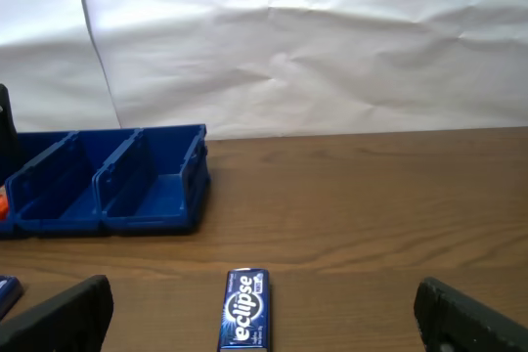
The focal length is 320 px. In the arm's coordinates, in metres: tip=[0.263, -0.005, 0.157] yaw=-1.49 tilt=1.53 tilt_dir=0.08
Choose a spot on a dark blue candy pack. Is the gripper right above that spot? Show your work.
Dark blue candy pack: at (244, 327)
Spot straight below the gripper: below the image
Error right in the image ≈ -0.026 m
Error up in the image ≈ 0.080 m
Image right, in the arm's axes = (cos(yaw), sin(yaw)) = (cos(-1.49), sin(-1.49)) = (0.081, -0.997)
Image up, in the arm's axes = (-sin(yaw), cos(yaw)) = (0.997, 0.081)
Move = error right × image right + error up × image up = -0.026 × (0.081, -0.997) + 0.080 × (0.997, 0.081) = (0.078, 0.032) m
Target = tip + move = (0.263, -0.005) + (0.078, 0.032) = (0.341, 0.027) m
Distance to move = √(0.078² + 0.032²) = 0.084 m
Lined up (within 0.02 m)? 0.084 ≥ 0.02, so no
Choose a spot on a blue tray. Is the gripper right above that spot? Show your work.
Blue tray: at (121, 180)
Spot straight below the gripper: below the image
Error right in the image ≈ -0.187 m
Error up in the image ≈ 0.259 m
Image right, in the arm's axes = (cos(yaw), sin(yaw)) = (cos(-1.49), sin(-1.49)) = (0.081, -0.997)
Image up, in the arm's axes = (-sin(yaw), cos(yaw)) = (0.997, 0.081)
Move = error right × image right + error up × image up = -0.187 × (0.081, -0.997) + 0.259 × (0.997, 0.081) = (0.243, 0.207) m
Target = tip + move = (0.263, -0.005) + (0.243, 0.207) = (0.506, 0.202) m
Distance to move = √(0.243² + 0.207²) = 0.319 m
Lined up (within 0.02 m)? 0.319 ≥ 0.02, so no
